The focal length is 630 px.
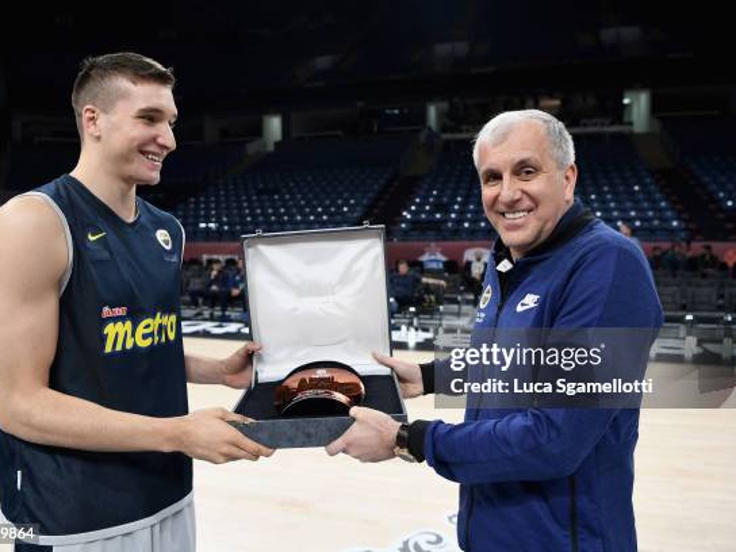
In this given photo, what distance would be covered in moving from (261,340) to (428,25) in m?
22.1

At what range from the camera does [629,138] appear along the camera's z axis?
1997cm

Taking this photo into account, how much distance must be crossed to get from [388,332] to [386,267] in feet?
0.86

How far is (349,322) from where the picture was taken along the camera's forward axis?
7.82 ft

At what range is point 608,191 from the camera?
15.0 m

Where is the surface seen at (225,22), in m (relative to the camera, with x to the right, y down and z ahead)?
(-5.27, -9.37, 23.03)

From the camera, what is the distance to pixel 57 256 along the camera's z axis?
137 centimetres

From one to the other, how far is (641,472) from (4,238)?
12.5 feet

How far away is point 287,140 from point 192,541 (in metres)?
23.4

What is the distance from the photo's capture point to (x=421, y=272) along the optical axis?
1164 cm

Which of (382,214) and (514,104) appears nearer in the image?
(382,214)

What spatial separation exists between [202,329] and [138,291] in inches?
345

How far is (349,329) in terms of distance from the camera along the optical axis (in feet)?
7.83

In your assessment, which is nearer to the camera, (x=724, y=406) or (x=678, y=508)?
(x=678, y=508)

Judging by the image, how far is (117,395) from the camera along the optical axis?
1482mm

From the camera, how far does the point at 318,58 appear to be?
930 inches

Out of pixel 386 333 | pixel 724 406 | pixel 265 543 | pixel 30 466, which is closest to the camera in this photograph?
pixel 30 466

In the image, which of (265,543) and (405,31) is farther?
(405,31)

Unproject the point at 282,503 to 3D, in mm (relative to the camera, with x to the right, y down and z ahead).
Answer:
(-468, 1241, 3396)

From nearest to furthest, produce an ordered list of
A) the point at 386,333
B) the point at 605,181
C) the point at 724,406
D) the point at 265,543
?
the point at 386,333, the point at 265,543, the point at 724,406, the point at 605,181

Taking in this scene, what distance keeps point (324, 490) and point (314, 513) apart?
30 cm

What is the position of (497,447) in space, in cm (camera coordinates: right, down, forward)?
(27, 36, 131)

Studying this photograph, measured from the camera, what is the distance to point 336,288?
239cm
